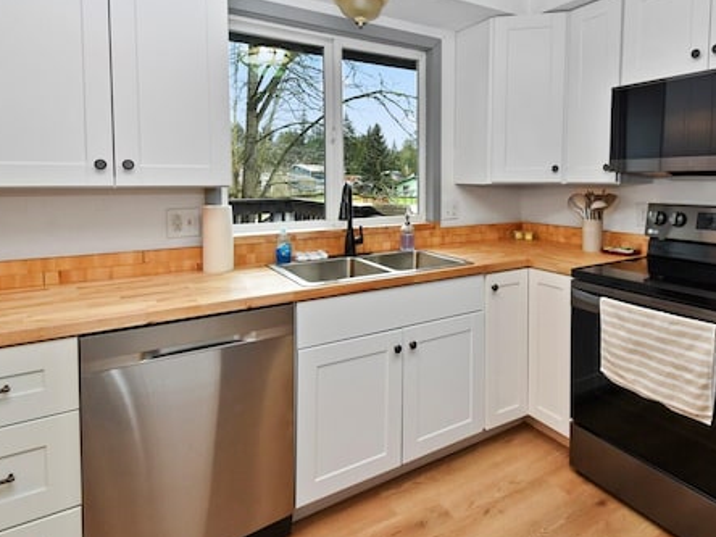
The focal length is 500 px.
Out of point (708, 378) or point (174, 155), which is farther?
point (174, 155)

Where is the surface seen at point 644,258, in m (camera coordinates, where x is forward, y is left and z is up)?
(2.27, -1.37, 0.05)

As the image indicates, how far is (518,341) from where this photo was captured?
93.3 inches

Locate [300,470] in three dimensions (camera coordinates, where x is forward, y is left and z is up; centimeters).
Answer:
(188, 20, -73)

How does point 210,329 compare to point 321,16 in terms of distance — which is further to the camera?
point 321,16

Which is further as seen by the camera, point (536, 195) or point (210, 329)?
point (536, 195)

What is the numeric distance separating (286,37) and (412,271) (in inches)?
51.7

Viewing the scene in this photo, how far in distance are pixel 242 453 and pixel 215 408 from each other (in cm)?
19

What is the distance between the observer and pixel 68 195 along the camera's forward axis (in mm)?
1985

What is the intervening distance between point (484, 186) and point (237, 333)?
6.06ft

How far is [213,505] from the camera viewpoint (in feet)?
5.56

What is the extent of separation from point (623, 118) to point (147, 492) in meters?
2.33

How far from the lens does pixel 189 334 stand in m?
1.60

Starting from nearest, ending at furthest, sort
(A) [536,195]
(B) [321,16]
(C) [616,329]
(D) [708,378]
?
(D) [708,378] → (C) [616,329] → (B) [321,16] → (A) [536,195]

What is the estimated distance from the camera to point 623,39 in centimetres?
215

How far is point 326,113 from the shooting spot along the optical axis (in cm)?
260

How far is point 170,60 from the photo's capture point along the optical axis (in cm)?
183

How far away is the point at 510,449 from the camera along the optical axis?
241 centimetres

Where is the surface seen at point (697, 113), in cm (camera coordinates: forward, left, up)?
(184, -134, 61)

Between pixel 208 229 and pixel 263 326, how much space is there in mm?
586

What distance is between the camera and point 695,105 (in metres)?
1.85

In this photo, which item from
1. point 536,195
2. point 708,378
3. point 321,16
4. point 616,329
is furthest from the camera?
point 536,195

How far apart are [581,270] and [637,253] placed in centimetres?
56
